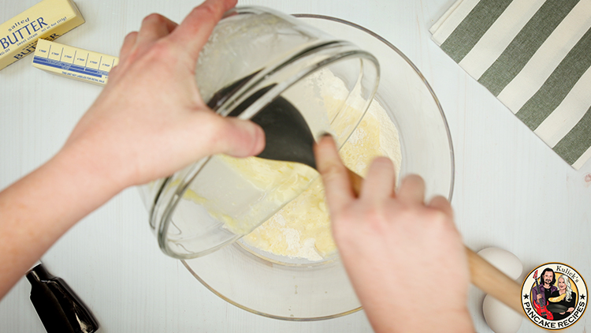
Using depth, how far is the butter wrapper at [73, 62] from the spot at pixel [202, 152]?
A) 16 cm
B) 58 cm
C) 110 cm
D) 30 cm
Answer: D
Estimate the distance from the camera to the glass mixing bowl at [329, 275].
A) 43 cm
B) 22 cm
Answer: A
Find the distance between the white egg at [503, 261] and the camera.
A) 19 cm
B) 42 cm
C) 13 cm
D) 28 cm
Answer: B
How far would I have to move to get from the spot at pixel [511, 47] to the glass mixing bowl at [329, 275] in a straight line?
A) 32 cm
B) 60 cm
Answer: A
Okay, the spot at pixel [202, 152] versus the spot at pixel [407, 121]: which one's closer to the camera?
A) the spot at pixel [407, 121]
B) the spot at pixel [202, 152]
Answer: B
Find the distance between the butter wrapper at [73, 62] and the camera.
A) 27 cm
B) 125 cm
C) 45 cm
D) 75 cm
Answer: C
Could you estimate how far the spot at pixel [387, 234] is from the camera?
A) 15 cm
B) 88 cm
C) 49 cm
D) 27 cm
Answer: D
